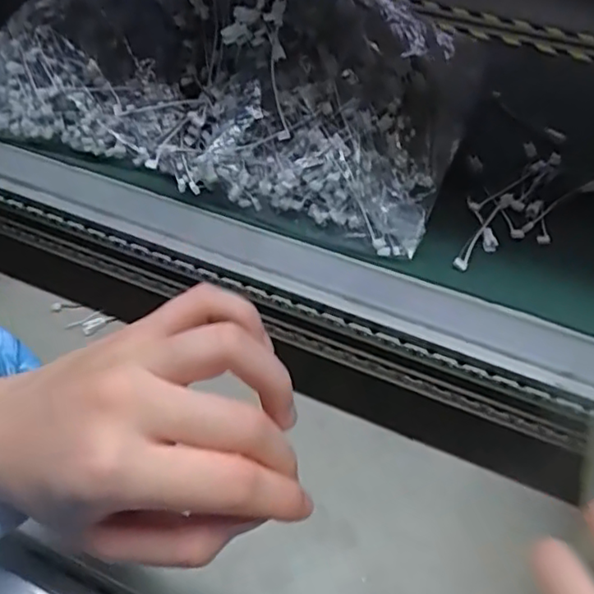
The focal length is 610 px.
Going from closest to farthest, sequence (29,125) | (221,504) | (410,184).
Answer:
(221,504) → (410,184) → (29,125)

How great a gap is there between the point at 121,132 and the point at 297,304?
8.78 inches

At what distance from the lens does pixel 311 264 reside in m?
0.44

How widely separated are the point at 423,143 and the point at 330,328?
166 millimetres

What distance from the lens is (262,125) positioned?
1.529 feet

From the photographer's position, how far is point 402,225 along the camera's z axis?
44.9cm

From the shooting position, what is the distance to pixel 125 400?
0.21 metres

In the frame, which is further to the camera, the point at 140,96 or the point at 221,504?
the point at 140,96

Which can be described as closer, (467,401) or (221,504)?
(221,504)

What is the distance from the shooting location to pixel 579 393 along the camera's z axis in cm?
37.8

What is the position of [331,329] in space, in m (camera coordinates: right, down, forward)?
(0.024, 0.022, 0.425)

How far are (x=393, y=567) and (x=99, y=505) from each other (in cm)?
27.1

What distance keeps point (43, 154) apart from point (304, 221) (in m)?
0.24

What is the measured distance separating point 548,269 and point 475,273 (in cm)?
5.9

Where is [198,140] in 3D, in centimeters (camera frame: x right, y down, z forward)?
(-8.2, -13.1, 50.8)

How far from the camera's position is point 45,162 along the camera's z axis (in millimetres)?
508

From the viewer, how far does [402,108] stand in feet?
1.56

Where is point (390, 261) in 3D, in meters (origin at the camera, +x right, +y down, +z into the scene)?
(0.068, -0.026, 0.447)

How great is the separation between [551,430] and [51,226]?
1.290 feet

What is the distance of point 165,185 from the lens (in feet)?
1.63

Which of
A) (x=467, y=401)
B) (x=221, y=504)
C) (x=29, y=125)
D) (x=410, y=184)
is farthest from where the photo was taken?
(x=29, y=125)

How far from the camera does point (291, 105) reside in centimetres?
46.6

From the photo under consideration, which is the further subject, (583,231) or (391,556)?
(583,231)
